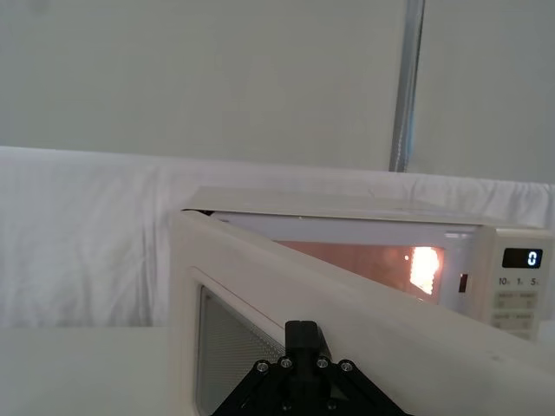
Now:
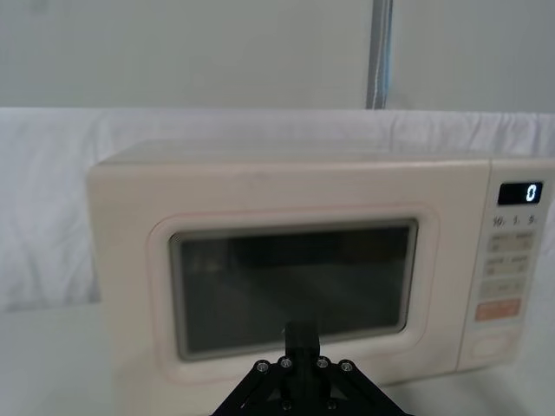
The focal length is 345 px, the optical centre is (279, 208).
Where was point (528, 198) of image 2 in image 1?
[530, 263]
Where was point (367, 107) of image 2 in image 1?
[390, 168]
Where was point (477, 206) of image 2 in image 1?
[484, 266]
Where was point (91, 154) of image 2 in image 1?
[149, 195]
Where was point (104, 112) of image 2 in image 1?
[165, 160]
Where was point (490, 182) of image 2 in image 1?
[495, 246]
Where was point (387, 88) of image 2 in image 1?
[409, 152]
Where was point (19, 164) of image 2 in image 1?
[90, 199]
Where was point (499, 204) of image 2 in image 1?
[504, 265]
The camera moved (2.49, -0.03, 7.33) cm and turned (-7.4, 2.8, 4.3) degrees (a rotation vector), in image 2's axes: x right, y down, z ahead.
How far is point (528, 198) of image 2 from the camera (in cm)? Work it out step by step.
In image 1: (530, 263)
Lens distortion: small
With the camera's turn undone = (530, 263) rotated by (7.4, -2.8, -4.3) degrees = (505, 199)
Disparity in x = 505 - 528 = -23 px
Pixels from centre = 505 - 279 = 226 px
Depth = (focal length * move right - pixels from centre * move ahead) / disparity = (345 * 2.49 - 226 * 7.33) / (-23) = (859.05 - 1656.58) / (-23) = -797.53 / (-23) = 34.7 cm
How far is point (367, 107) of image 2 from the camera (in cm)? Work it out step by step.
In image 1: (390, 168)
Lens distortion: small
With the camera's turn undone = (390, 168) rotated by (7.4, -2.8, -4.3) degrees = (369, 115)
Disparity in y = 115 - 107 = 8 px, too small to triangulate
Estimated depth ≈ 90.1 cm
